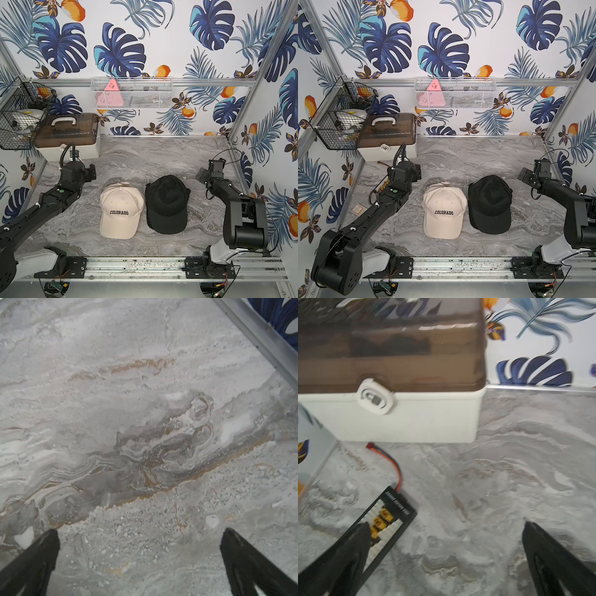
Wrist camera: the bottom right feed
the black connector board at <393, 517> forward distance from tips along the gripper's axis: 0.12 meters
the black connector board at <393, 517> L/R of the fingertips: left
